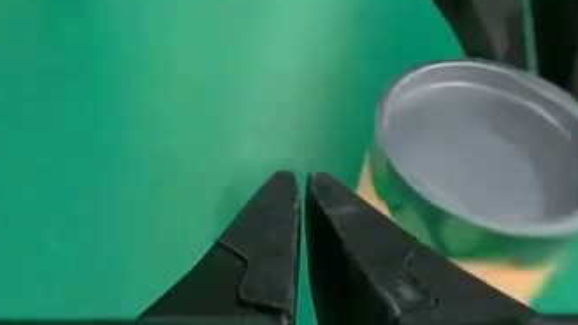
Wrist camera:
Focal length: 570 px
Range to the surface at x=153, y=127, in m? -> 0.231
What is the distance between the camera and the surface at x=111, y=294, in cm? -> 18.2
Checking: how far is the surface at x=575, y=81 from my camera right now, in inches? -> 7.7
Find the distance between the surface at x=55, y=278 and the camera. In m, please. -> 0.183
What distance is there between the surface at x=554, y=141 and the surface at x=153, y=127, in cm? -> 14.6
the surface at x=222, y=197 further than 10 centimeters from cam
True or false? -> True
